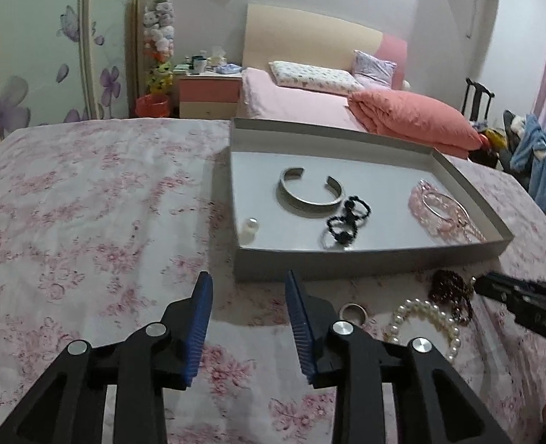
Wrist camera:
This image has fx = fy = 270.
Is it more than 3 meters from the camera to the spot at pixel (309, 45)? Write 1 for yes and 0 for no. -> 0
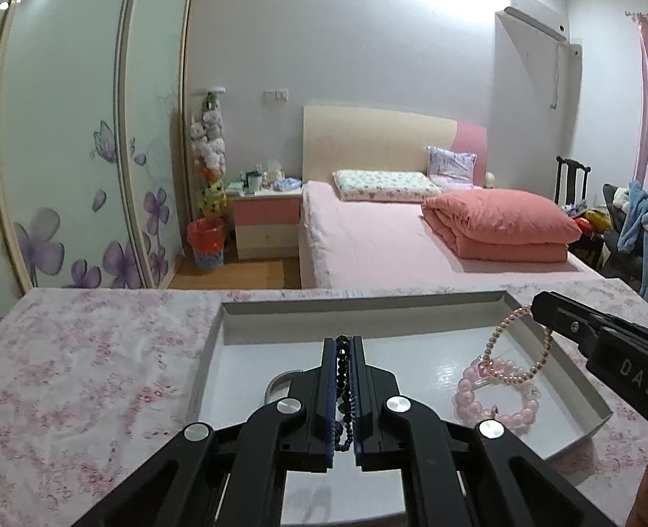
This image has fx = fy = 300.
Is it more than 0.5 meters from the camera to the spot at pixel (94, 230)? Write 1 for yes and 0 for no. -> 1
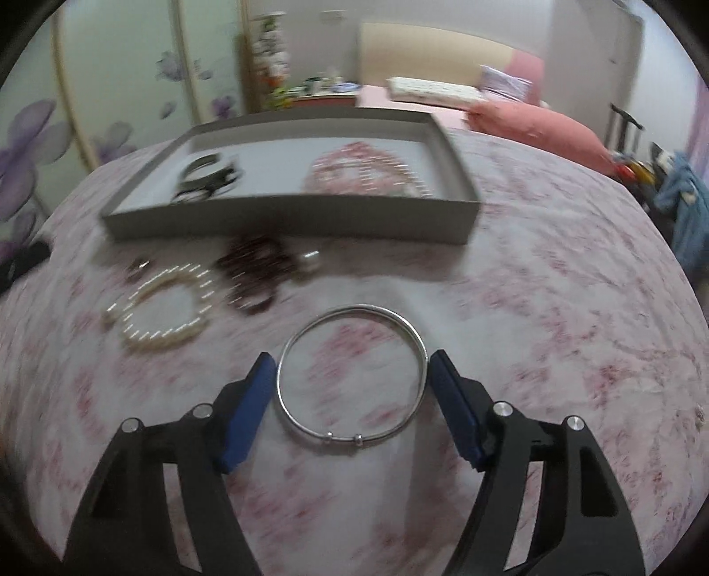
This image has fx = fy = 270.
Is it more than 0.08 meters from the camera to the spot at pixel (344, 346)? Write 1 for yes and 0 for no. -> 1
